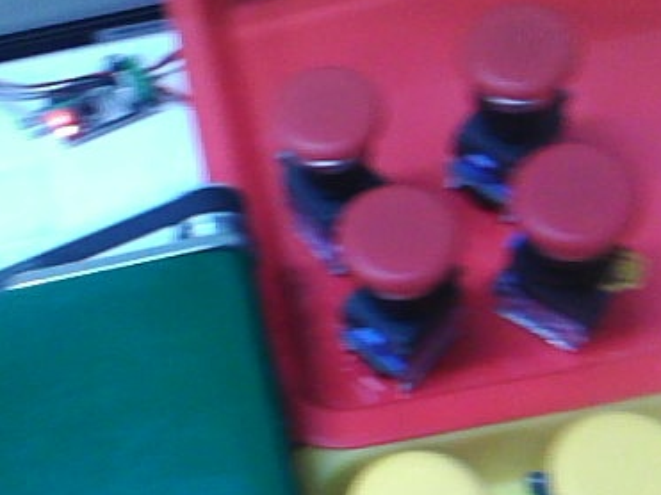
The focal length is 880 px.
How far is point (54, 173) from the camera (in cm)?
40.4
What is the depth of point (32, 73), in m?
0.430
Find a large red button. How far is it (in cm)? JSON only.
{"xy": [399, 232], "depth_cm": 26.8}
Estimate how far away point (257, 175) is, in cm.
37.4
